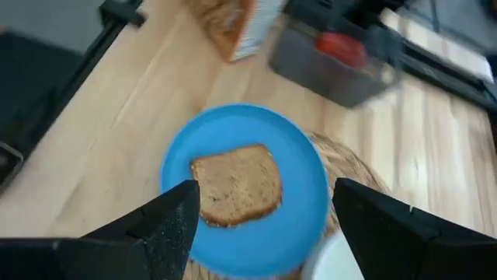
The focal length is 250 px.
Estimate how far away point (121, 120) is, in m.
0.302
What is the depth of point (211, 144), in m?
0.300
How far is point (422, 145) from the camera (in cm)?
45.3
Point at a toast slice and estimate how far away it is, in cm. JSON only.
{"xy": [235, 174], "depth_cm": 29.1}
